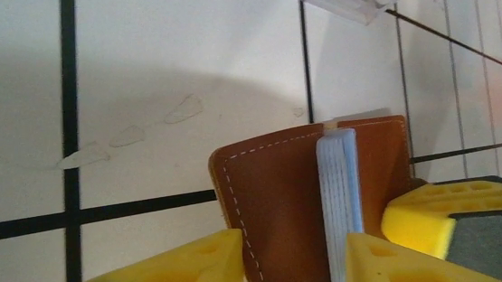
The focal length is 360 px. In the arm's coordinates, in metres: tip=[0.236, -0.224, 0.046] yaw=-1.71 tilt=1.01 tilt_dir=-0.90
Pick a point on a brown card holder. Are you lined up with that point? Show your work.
Brown card holder: at (264, 175)
Spot straight below the gripper: (205, 236)
Offset right in the picture ≈ 0.010 m
Offset up in the picture ≈ 0.020 m
Picture right, in the arm's axes = (cos(yaw), sin(yaw)) = (cos(-1.71), sin(-1.71)) = (-0.139, -0.990)
Picture up, in the arm's axes = (-sin(yaw), cos(yaw)) = (0.990, -0.139)
Move = offset right * picture right + offset up * picture up = 0.010 * (-0.139, -0.990) + 0.020 * (0.990, -0.139) = (0.018, -0.013) m
Target = tip + move = (0.236, -0.224) + (0.018, -0.013) = (0.254, -0.237) m
Distance to move = sqrt(0.018^2 + (-0.013)^2) = 0.022 m
Lined up (within 0.02 m)? 0.022 >= 0.02, so no
